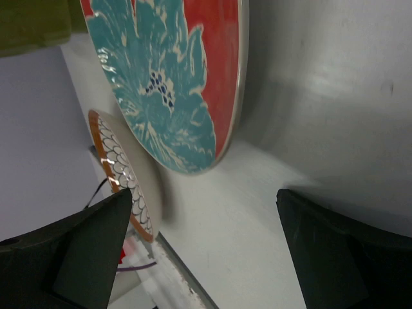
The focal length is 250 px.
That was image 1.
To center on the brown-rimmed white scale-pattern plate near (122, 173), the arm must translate left.
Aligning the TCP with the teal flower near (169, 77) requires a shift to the left.
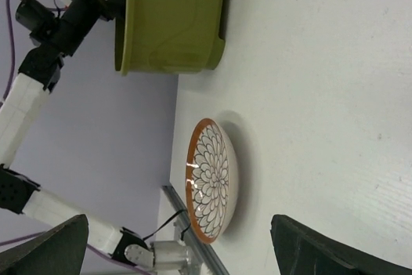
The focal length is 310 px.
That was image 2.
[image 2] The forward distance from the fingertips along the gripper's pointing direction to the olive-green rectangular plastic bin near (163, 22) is 391 mm.
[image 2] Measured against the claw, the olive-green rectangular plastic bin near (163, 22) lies left.
